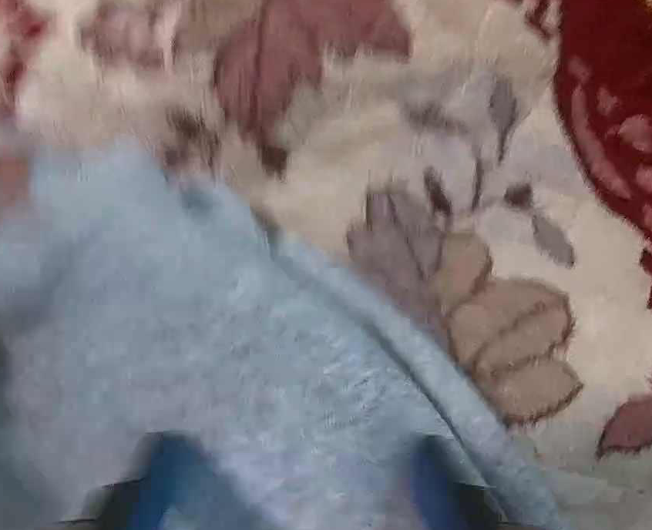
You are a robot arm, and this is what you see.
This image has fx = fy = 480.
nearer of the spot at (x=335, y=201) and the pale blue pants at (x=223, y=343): pale blue pants at (x=223, y=343)
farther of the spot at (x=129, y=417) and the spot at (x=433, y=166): spot at (x=433, y=166)
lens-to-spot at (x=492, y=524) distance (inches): 2.9
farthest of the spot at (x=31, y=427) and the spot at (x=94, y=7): spot at (x=94, y=7)
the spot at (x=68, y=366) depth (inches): 5.0
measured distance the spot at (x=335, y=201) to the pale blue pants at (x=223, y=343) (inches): 4.8
